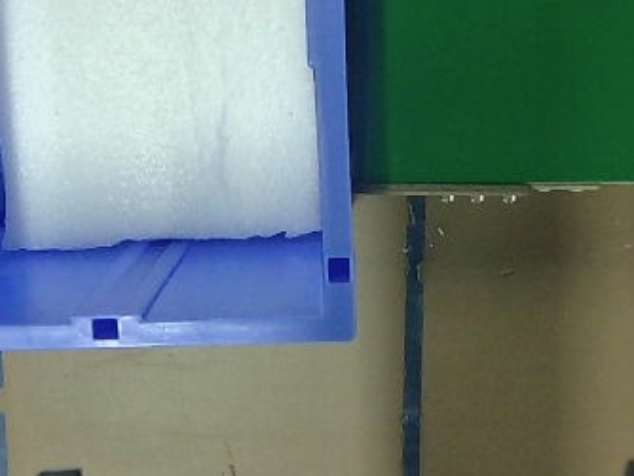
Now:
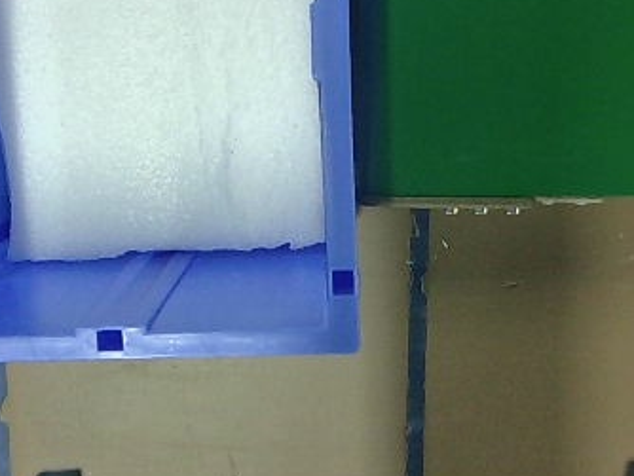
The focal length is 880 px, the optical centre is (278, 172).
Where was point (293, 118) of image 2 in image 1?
[288, 106]
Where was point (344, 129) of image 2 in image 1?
[340, 117]
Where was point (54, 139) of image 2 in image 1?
[48, 127]
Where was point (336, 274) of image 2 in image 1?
[332, 261]
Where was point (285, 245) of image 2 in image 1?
[281, 233]
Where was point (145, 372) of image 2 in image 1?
[141, 361]
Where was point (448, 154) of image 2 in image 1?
[445, 141]
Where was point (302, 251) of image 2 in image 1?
[298, 239]
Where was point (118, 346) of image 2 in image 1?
[113, 334]
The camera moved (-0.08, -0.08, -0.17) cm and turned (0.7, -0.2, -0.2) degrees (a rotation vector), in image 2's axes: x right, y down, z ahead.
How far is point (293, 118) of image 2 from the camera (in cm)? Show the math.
In image 1: (288, 106)
Lens distortion: small
Corrected for the turn = (288, 106) rotated by (-0.7, 0.2, 0.2) degrees = (291, 117)
Shift in x = 291 − 293 = -2 px, too small to triangulate
Depth ≈ 44.1 cm
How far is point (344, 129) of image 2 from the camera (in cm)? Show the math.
In image 1: (340, 117)
Lens distortion: small
Corrected for the turn = (340, 117) rotated by (-0.7, 0.2, 0.2) degrees = (343, 128)
Shift in x = 343 − 344 = -1 px, too small to triangulate
Depth ≈ 33.8 cm
